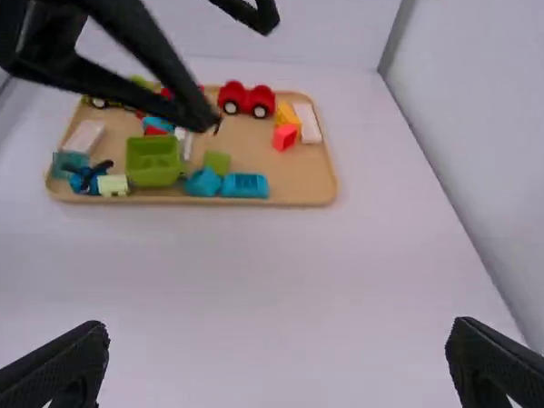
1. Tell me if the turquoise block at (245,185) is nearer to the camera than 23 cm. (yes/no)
No
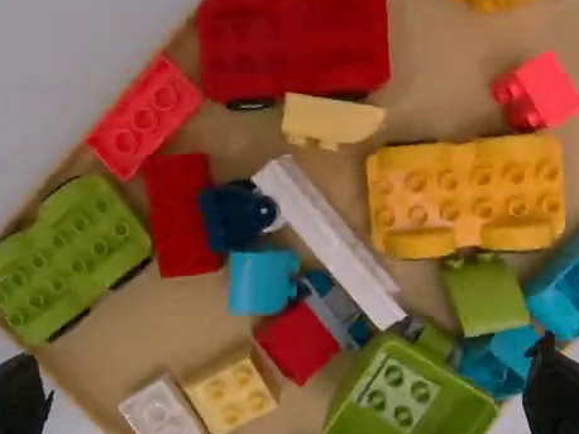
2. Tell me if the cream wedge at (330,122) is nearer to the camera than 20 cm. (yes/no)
No
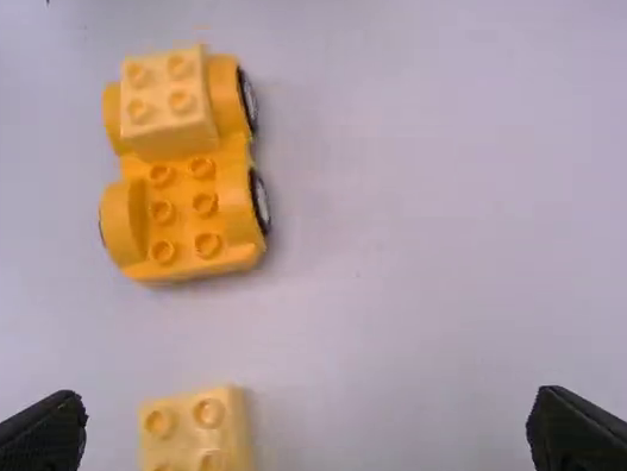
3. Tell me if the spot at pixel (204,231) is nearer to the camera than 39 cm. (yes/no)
Yes
